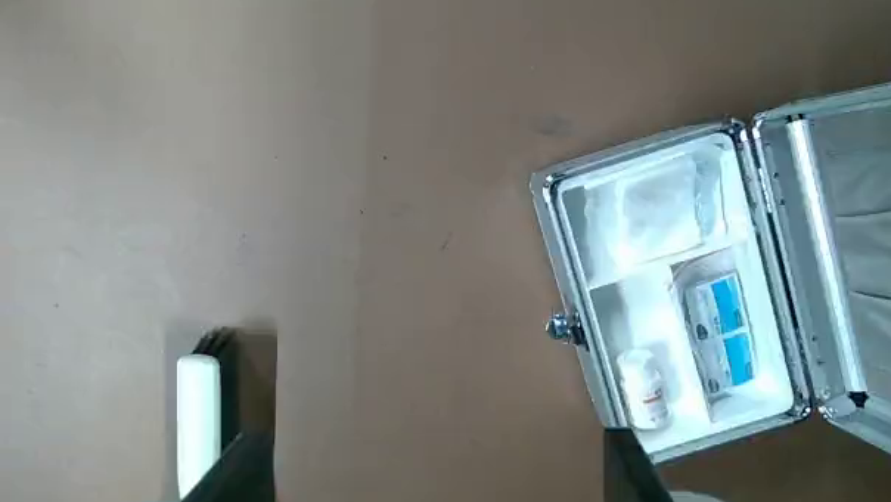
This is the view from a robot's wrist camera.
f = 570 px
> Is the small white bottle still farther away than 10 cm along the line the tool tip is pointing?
yes
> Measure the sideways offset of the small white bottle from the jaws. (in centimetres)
right by 14.3
